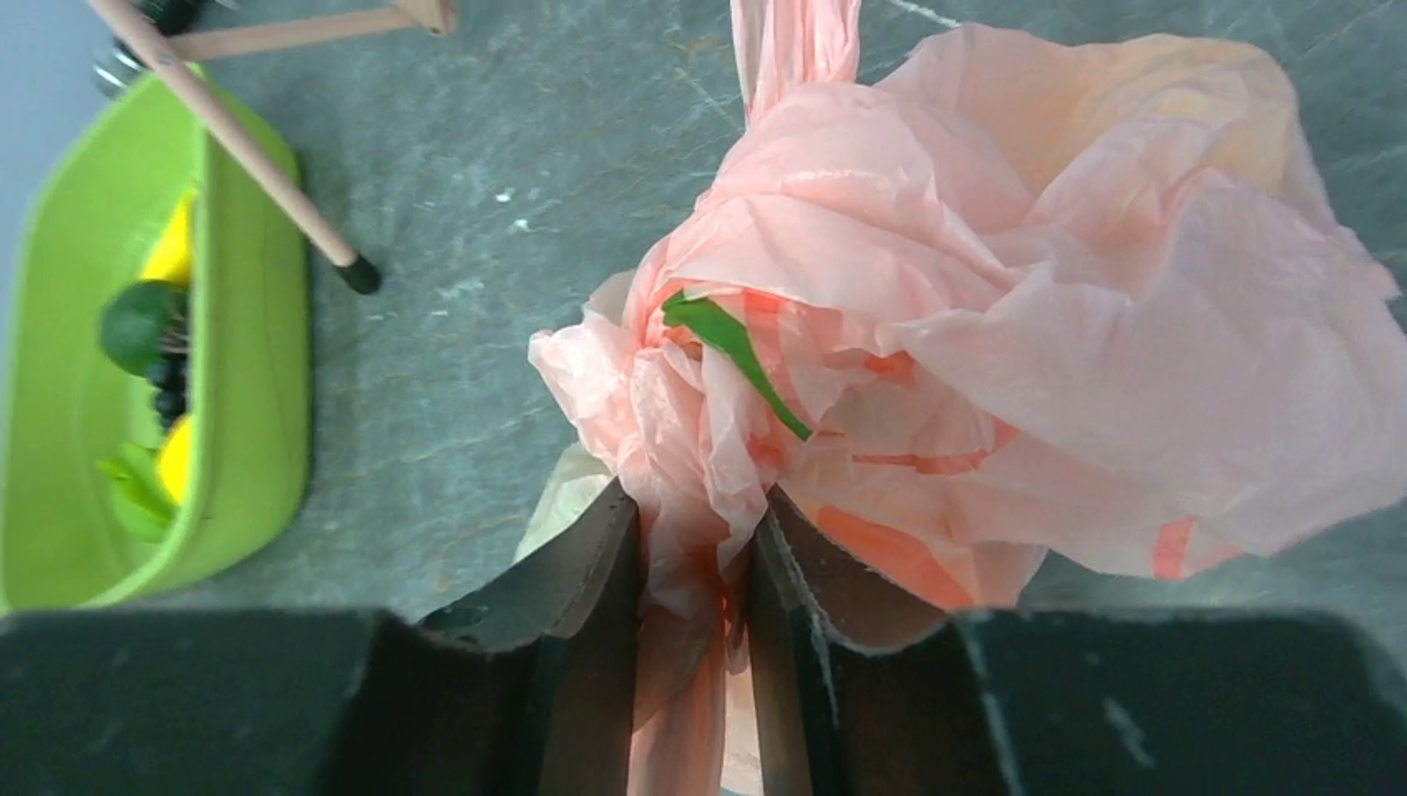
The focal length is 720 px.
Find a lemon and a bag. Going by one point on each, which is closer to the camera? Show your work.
Lemon: at (173, 456), depth ≈ 41.4 cm
Bag: at (1004, 319), depth ≈ 12.7 cm
Depths: 12.7 < 41.4
Closer to the camera: bag
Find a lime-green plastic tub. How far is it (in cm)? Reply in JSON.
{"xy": [143, 156], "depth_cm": 54.8}
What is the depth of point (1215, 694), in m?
0.031
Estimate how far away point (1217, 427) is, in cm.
13.4
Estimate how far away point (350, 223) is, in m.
0.476
